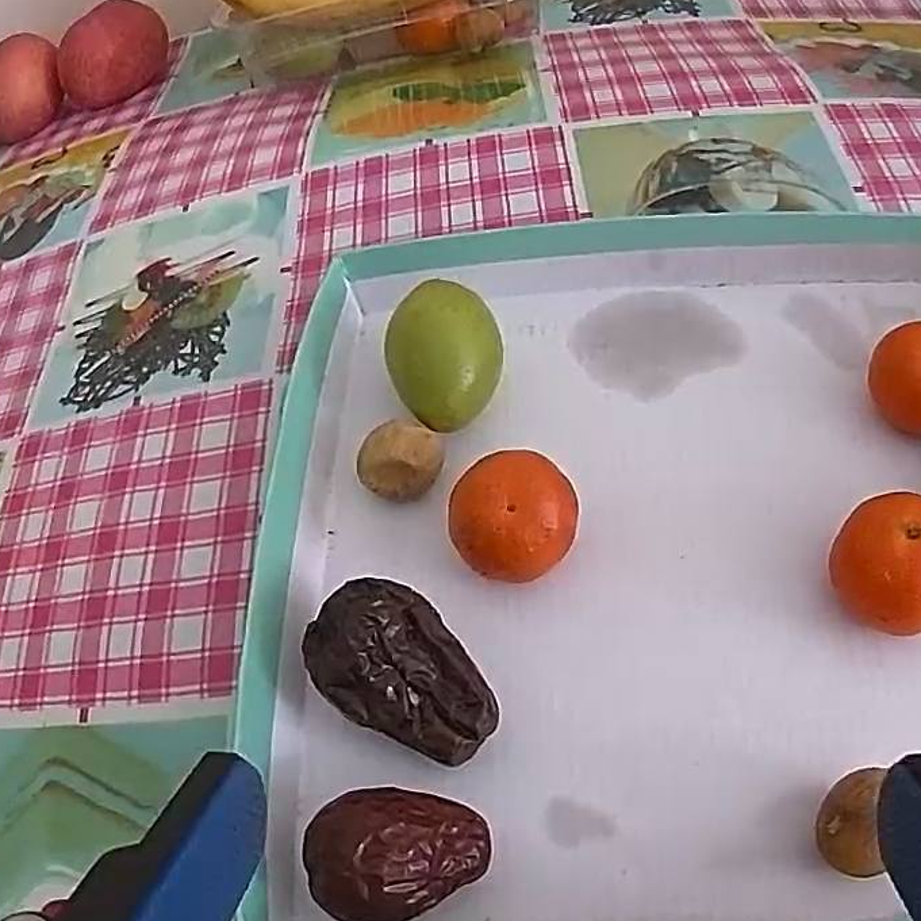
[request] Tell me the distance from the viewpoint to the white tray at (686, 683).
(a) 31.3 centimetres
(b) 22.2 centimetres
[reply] b
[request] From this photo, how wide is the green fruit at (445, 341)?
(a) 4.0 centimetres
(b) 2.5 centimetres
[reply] a
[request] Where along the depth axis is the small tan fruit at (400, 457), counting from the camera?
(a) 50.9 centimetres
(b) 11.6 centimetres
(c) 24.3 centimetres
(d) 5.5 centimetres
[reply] c
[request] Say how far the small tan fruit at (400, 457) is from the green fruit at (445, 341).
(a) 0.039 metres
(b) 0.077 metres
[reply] a
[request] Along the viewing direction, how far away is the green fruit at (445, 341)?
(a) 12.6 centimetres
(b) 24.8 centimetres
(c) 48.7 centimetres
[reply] b
